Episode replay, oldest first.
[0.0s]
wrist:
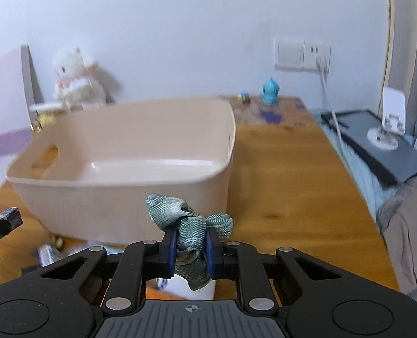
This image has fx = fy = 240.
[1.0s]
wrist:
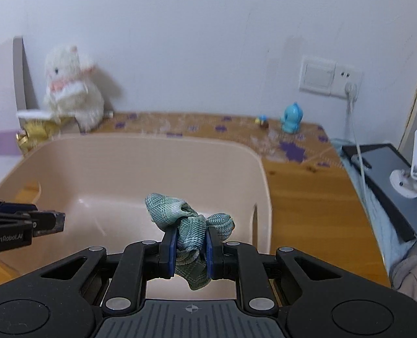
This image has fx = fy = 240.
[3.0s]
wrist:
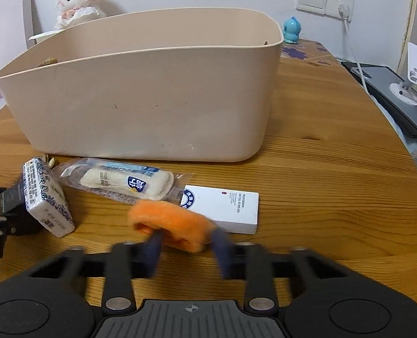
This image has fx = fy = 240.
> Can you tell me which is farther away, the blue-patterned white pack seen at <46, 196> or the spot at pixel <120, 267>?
blue-patterned white pack seen at <46, 196>
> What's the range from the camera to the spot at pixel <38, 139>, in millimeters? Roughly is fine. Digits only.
223
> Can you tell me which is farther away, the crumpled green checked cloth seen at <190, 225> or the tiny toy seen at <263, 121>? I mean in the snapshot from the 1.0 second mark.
tiny toy
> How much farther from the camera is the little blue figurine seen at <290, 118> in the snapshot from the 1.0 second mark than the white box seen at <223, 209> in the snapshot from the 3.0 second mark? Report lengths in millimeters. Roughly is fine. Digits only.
354
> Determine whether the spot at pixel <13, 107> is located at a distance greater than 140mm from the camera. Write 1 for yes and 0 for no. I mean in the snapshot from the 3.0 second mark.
1
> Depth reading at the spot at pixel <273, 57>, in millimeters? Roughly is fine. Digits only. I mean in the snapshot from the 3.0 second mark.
154
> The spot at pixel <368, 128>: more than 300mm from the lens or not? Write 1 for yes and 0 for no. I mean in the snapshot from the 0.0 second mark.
1
